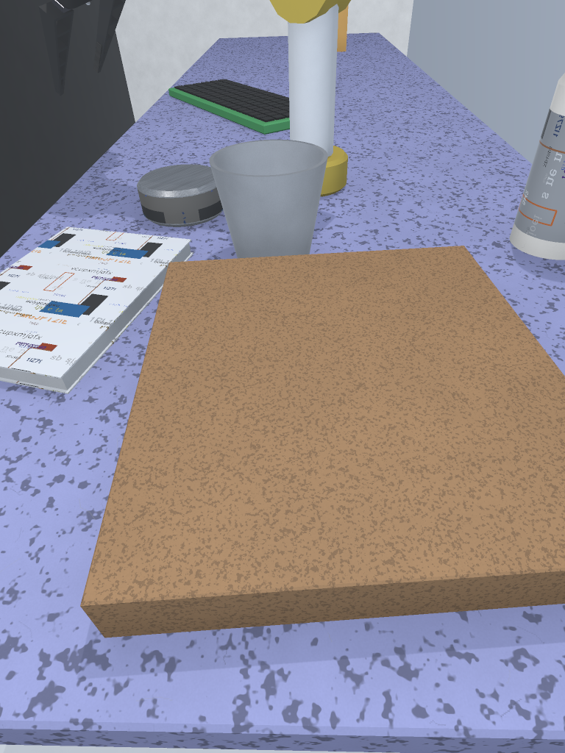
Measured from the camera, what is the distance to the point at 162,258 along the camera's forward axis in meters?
0.38

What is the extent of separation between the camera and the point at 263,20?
7.021ft

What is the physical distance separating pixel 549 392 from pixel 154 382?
197mm

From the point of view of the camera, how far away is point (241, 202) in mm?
340

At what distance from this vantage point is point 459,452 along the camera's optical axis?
200 millimetres

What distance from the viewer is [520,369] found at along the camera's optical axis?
239 millimetres

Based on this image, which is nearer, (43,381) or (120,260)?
(43,381)

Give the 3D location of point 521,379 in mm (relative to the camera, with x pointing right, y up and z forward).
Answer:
(120, -1, 234)

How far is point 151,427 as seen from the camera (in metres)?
0.22

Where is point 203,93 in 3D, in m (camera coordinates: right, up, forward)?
(-0.144, 0.518, 0.849)

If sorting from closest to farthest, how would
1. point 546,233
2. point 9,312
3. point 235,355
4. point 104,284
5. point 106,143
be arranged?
point 235,355 < point 9,312 < point 104,284 < point 546,233 < point 106,143

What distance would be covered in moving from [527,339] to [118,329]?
10.17 inches

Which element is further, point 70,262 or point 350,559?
point 70,262

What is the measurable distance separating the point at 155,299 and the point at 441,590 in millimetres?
281

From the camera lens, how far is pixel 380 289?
0.987 feet

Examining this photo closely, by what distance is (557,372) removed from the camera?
23.6 cm

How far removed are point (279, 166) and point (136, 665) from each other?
0.36m

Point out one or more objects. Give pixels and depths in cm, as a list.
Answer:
- can (179, 195): 43.3 cm
- box (333, 449): 20.4 cm
